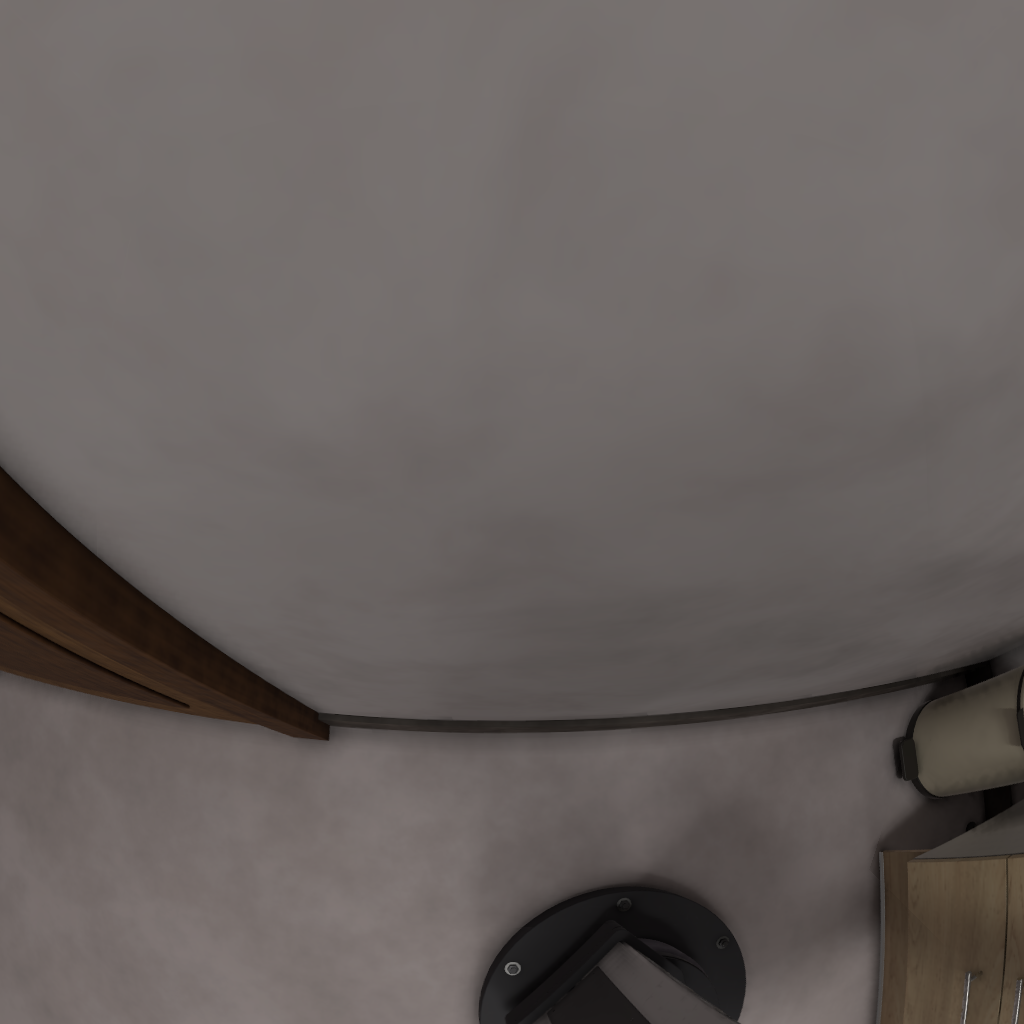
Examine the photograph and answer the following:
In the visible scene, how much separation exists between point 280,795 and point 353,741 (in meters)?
0.173

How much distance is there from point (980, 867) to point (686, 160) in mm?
1049

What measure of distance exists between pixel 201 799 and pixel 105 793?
0.753ft

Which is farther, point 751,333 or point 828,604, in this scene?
point 828,604

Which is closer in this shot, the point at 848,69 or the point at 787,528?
the point at 848,69

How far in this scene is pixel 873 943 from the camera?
0.669 m

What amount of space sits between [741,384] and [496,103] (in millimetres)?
110

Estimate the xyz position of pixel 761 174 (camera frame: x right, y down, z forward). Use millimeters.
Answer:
(55, -74, 91)

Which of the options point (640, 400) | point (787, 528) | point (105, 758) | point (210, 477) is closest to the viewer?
point (640, 400)

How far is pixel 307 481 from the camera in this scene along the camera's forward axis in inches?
7.72

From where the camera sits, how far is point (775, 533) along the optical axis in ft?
0.798

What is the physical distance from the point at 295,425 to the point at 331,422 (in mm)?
13

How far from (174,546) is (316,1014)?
3.043 feet

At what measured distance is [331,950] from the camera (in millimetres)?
649

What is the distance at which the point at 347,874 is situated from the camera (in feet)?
2.383

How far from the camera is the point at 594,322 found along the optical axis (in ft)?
0.435

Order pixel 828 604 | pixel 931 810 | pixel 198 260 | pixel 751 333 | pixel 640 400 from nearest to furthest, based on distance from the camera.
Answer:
pixel 198 260 < pixel 751 333 < pixel 640 400 < pixel 828 604 < pixel 931 810

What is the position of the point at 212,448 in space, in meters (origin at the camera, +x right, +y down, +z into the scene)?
(-0.111, -0.024, 0.174)

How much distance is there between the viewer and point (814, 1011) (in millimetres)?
599

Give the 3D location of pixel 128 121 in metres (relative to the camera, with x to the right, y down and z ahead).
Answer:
(-0.082, -0.084, 0.070)

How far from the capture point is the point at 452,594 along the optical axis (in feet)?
0.992

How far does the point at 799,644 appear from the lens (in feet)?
1.508

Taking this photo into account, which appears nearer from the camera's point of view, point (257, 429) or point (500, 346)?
point (500, 346)
